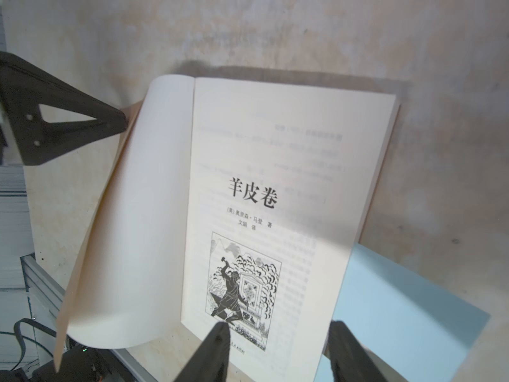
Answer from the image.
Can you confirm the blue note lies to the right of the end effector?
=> yes
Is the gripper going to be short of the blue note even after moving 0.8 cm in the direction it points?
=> yes
